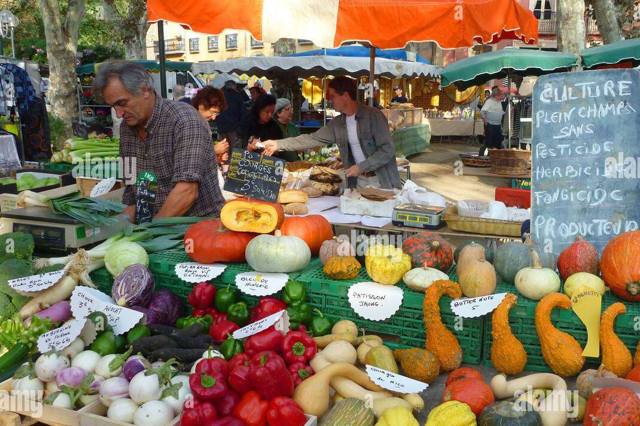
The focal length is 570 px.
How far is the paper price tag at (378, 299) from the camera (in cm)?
271.9
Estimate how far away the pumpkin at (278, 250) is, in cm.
293.0
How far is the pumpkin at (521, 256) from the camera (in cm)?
283.2
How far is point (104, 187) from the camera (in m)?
5.25
